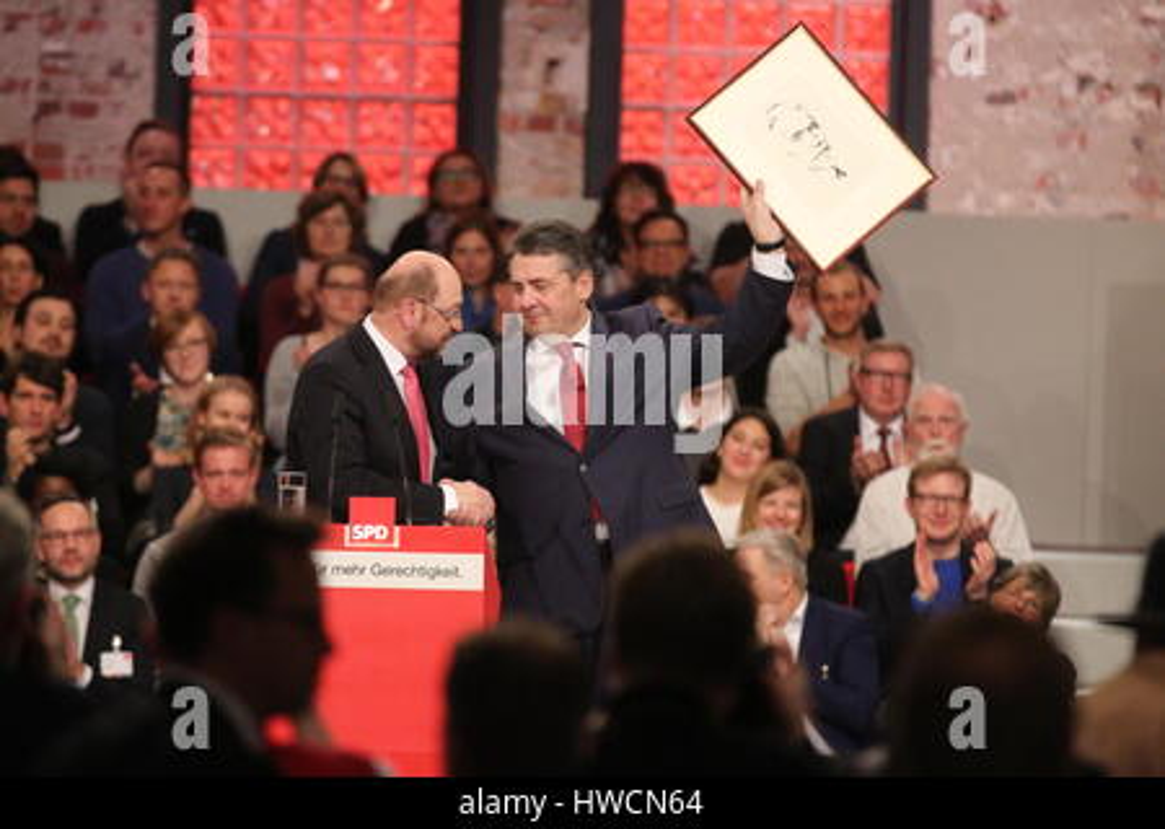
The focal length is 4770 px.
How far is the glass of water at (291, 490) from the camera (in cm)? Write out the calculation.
Opposite edges: (291, 470), (291, 511)
True size across the view ≈ 8.8 cm
Apparent size = 511 - 470 = 41 px
Distance = focal length × true size / apparent size = 4770 × 8.8 / 41 = 1023.8 cm
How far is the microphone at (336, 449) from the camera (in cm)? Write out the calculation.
Opposite edges: (335, 395), (336, 522)
True size across the view ≈ 28.7 cm
Apparent size = √((336 - 335)² + (522 - 395)²) = 127 px
Distance = focal length × true size / apparent size = 4770 × 28.7 / 127 = 1077.9 cm
